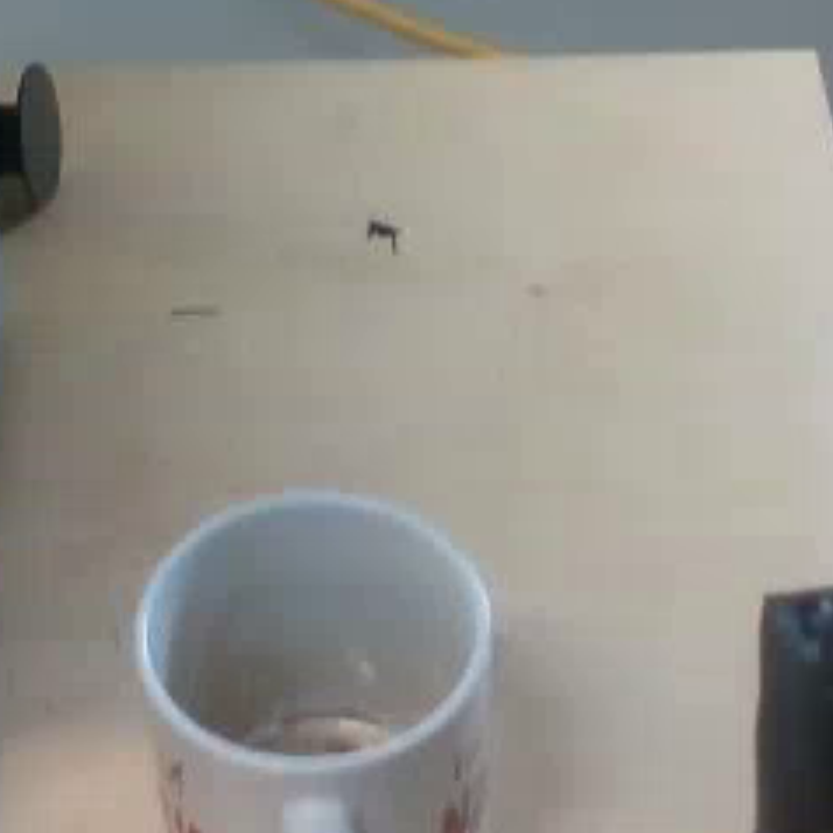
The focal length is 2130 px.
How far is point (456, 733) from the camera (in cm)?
47.2
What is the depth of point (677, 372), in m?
0.673
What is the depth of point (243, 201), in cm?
75.1
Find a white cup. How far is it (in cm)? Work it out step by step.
Position in the image: (316, 628)
Edges: (159, 801), (484, 801)
Apparent size = 484 - 159 = 325 px
Real size ≈ 7.5 cm
Distance = focal length × real size / apparent size = 2130 × 7.5 / 325 = 49.2 cm
